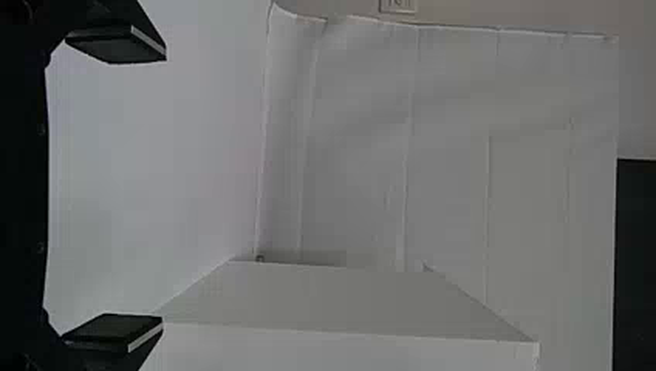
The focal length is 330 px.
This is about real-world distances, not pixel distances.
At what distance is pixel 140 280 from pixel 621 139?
131.1cm

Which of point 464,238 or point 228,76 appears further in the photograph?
point 464,238

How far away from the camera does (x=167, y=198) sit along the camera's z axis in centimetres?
38.9

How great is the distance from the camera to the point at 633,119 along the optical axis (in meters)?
1.02

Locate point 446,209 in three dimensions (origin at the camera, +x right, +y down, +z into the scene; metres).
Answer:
(0.329, 0.060, 0.920)

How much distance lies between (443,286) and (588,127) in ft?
2.52

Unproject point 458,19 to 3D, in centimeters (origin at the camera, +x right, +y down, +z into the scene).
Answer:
(40.8, -52.4, 102.9)

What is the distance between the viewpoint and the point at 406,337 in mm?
332

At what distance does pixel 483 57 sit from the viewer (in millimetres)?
941

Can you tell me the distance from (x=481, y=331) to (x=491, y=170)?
673 millimetres

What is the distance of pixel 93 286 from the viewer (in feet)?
0.89

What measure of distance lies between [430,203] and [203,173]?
0.64 metres

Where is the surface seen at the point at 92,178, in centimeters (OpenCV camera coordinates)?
(-18.7, -0.7, 26.4)

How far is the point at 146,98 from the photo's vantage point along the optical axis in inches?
13.23

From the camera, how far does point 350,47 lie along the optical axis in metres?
0.94

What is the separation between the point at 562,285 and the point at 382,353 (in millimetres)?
835

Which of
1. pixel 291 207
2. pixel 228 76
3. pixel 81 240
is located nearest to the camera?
pixel 81 240

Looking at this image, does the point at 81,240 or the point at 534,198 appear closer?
the point at 81,240

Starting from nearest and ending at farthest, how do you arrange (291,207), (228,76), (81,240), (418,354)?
(81,240) → (418,354) → (228,76) → (291,207)

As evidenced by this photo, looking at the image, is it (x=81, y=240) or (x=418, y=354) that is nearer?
(x=81, y=240)

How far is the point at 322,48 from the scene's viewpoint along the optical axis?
0.93 m

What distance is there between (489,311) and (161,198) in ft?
1.37

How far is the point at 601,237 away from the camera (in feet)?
3.02
